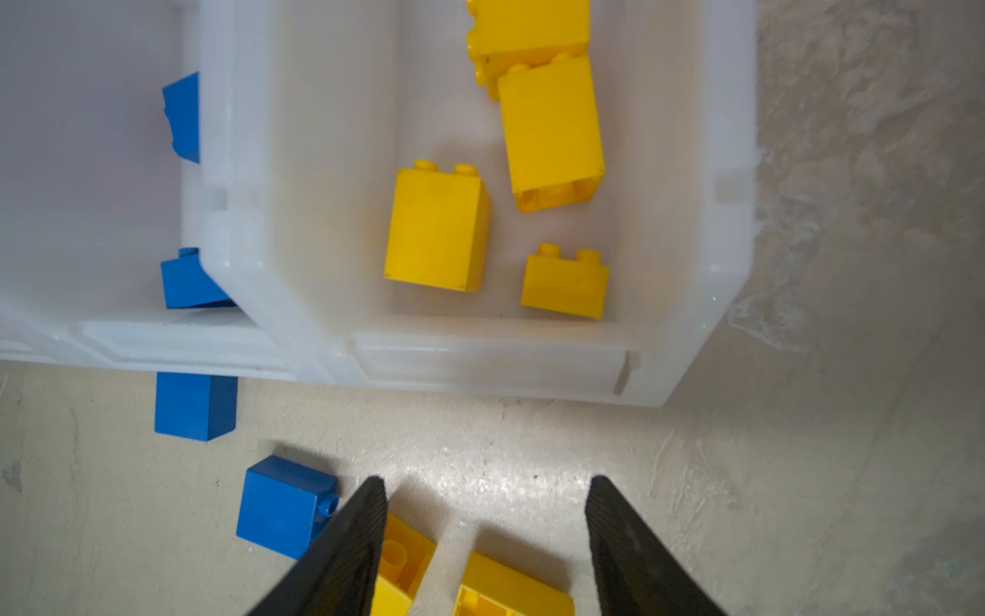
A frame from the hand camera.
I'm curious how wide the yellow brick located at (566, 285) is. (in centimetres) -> The yellow brick located at (566, 285): about 1.9 centimetres.
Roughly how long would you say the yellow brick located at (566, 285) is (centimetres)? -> Maybe 3.1 centimetres.
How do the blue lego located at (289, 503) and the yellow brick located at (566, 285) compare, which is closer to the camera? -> That would be the yellow brick.
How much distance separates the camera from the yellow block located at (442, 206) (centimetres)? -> Close to 12.5 centimetres.
